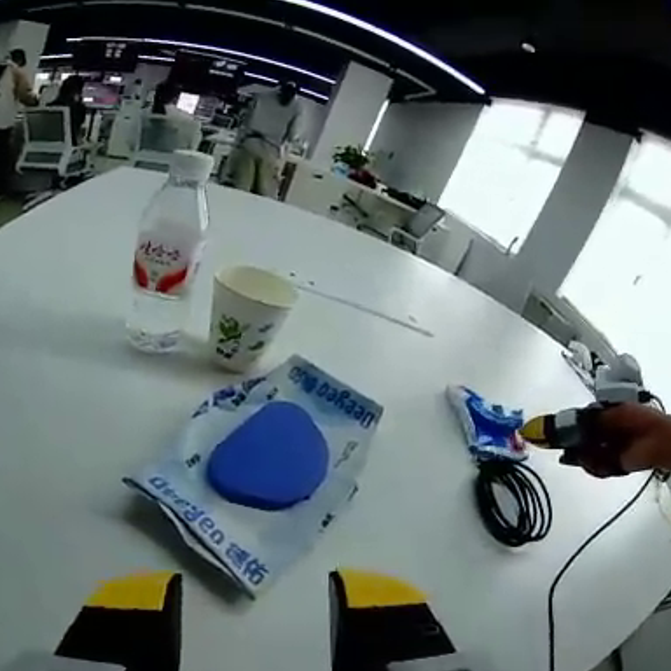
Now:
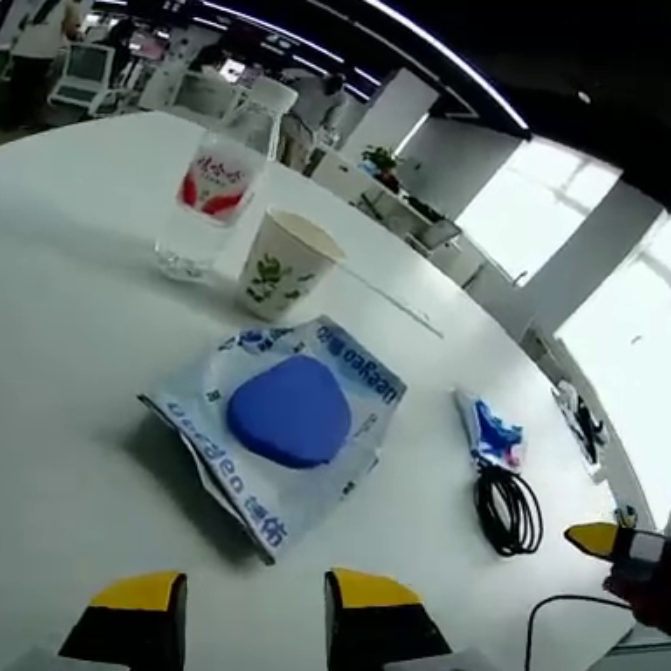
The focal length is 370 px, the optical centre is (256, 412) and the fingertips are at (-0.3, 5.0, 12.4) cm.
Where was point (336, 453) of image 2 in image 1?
[315, 487]
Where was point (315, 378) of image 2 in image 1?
[289, 420]
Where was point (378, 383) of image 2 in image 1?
[354, 410]
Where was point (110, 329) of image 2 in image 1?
[96, 416]
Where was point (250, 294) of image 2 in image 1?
[220, 352]
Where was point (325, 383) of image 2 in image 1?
[300, 423]
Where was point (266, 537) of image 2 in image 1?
[248, 577]
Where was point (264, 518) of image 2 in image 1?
[245, 561]
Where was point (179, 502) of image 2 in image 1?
[171, 554]
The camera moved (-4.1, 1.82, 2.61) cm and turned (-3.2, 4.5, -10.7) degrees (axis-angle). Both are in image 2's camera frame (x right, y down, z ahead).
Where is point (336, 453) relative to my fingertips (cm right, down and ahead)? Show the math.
Match in image 1: (315, 487)
Lens distortion: small
Corrected for the turn = (315, 487) rotated by (3.2, -4.5, 10.7) degrees = (272, 472)
Parallax in x = 272 − 336 = -64 px
Pixels from centre = 272 − 256 = 16 px
Depth = (focal length × move right − pixels from centre × move ahead) / parallax = (370 × (-4.1) − 16 × 2.61) / (-64) = (-1517 − 41.76) / (-64) = -1558.76 / (-64) = 24.4 cm
Right of the camera = (x − centre x) × depth / focal length = (336 − 256) × 24.4 / 370 = 5.3 cm
Down from the camera = (y − centre y) × depth / focal length = (453 − 412) × 24.4 / 370 = 2.7 cm
From the fingertips = (right, down, depth) − fingertips = (5.3, 2.7, 24.4) − (-0.3, 5.0, 12.4) = (5.6, -2.3, 12.0) cm
Would closing now pinch that exact spot? no
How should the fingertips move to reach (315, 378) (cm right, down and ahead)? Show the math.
Match in image 1: (289, 420)
Lens distortion: small
Corrected for the turn = (289, 420) rotated by (3.2, -4.5, 10.7) degrees = (260, 403)
Parallax in x = 260 − 315 = -55 px
Pixels from centre = 260 − 256 = 4 px
Depth = (focal length × move right − pixels from centre × move ahead) / parallax = (370 × (-4.1) − 4 × 2.61) / (-55) = (-1517 − 10.44) / (-55) = -1527.44 / (-55) = 27.8 cm
Right of the camera = (x − centre x) × depth / focal length = (315 − 256) × 27.8 / 370 = 4.4 cm
Down from the camera = (y − centre y) × depth / focal length = (378 − 412) × 27.8 / 370 = -2.6 cm
From the fingertips = (right, down, depth) − fingertips = (4.4, -2.6, 27.8) − (-0.3, 5.0, 12.4) = (4.7, -7.6, 15.4) cm
Would closing now pinch that exact spot? no
